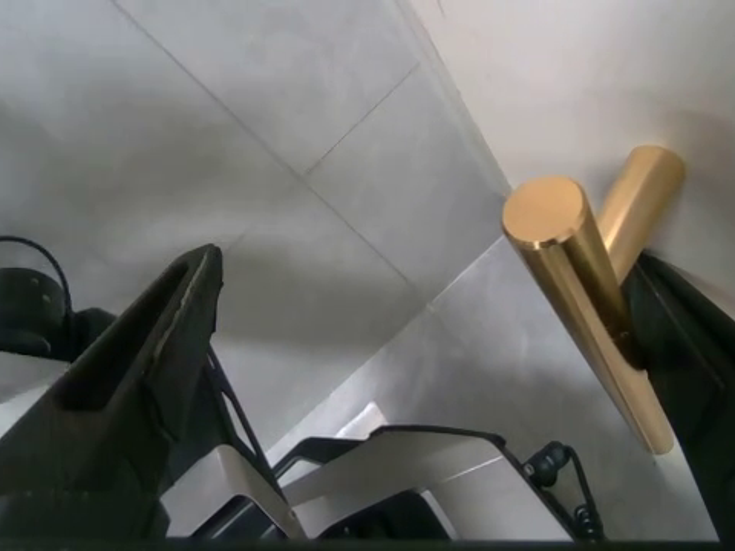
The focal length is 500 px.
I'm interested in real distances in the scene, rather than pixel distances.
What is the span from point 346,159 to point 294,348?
1.186 ft

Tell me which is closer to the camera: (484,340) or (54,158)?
(54,158)

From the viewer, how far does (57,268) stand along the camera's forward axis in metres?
0.602

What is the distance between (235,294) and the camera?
74.5 cm

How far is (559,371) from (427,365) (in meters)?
0.236

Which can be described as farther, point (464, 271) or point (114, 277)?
point (464, 271)

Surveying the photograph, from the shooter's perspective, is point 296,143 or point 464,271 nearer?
point 296,143

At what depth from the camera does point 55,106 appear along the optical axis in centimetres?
50.0

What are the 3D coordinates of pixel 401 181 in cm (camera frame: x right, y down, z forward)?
(5.1, -13.7, 73.2)

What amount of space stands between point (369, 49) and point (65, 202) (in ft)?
1.250

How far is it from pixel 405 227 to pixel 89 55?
0.469 metres

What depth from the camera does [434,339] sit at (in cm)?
92.6

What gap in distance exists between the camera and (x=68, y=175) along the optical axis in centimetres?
54.5

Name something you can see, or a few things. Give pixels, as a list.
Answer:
- handle [590,299]

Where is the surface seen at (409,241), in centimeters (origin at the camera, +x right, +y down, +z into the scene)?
(7.0, -5.6, 82.0)

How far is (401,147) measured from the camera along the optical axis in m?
0.682

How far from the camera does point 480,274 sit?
0.920 meters

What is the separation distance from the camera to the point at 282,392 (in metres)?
0.939
